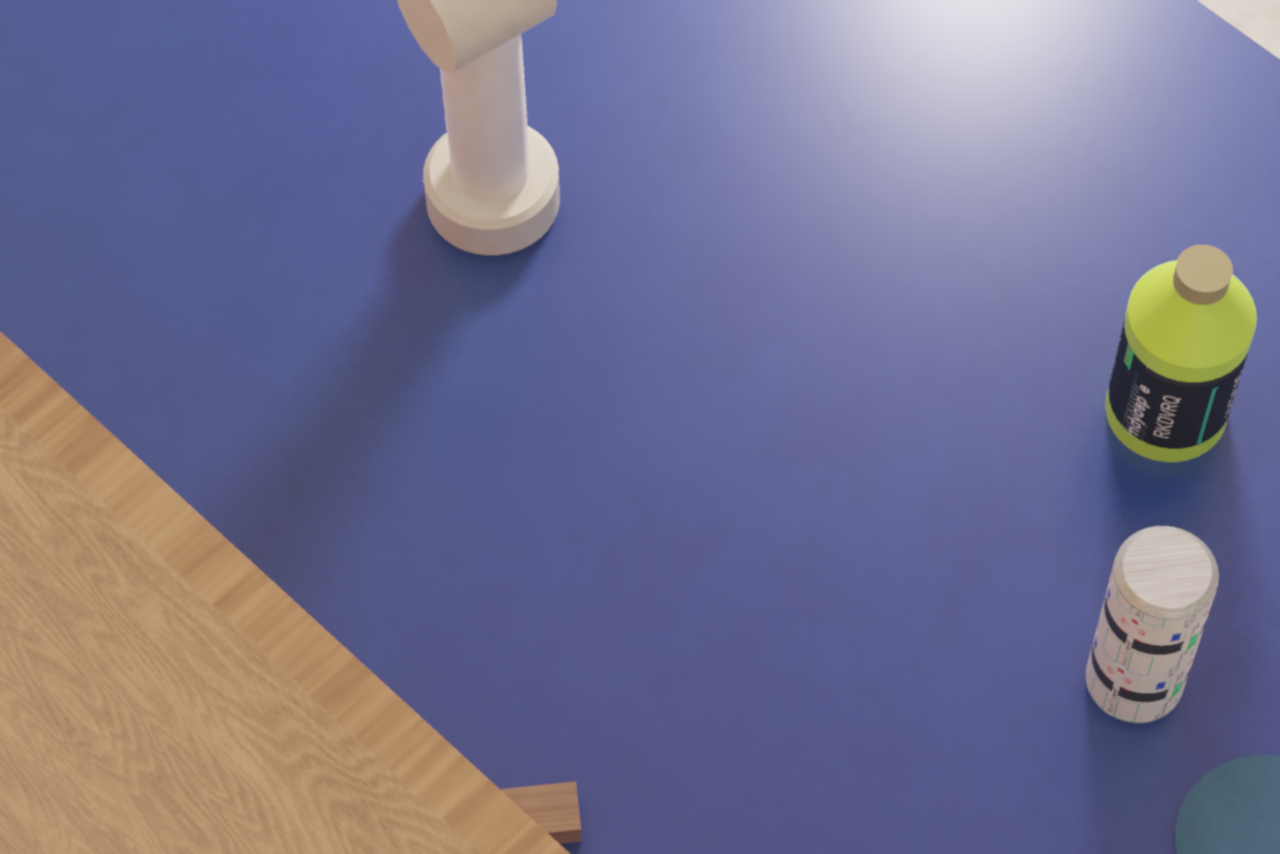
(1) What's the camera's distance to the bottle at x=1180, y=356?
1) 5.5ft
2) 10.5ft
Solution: 1) 5.5ft
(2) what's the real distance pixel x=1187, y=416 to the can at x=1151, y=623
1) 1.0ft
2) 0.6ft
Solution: 2) 0.6ft
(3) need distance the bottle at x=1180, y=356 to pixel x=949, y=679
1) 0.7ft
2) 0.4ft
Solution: 1) 0.7ft
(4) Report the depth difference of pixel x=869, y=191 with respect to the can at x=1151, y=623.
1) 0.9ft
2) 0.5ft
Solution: 1) 0.9ft
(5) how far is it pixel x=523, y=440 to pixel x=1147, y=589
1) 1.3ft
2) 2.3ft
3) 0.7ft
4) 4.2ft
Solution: 1) 1.3ft
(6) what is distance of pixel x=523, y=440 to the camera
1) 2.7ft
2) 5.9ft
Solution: 2) 5.9ft
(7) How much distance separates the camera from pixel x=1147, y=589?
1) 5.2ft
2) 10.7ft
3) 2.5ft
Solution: 1) 5.2ft
